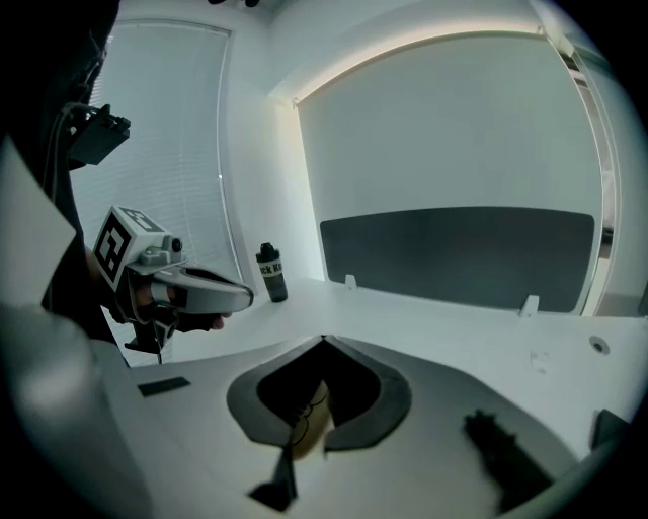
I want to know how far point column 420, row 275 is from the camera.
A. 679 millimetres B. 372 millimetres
B.
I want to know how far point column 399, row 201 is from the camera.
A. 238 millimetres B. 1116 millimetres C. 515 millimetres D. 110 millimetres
C.
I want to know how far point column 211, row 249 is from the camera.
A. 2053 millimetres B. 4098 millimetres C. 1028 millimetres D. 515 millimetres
D.
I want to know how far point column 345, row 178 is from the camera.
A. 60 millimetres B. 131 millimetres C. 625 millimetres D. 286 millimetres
C.
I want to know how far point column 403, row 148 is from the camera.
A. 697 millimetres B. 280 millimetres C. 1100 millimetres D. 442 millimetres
D.
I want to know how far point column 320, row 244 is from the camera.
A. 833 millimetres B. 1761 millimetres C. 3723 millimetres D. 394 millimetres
A.
